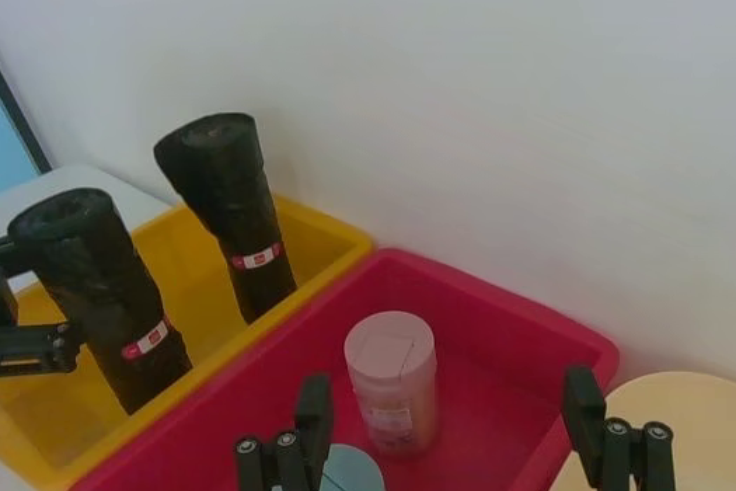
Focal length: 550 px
**Does the pink-lidded jar measure less than 30 mm from side to side?
a: Yes
b: No**
b

**Guess the length of the pink-lidded jar.
a: 85 mm
b: 33 mm
c: 53 mm
d: 137 mm**
a

**The slimmer black roll at (209, 159) from the pink-lidded jar at (390, 347), distance?
a: 156 mm
b: 702 mm
c: 74 mm
d: 331 mm**
a

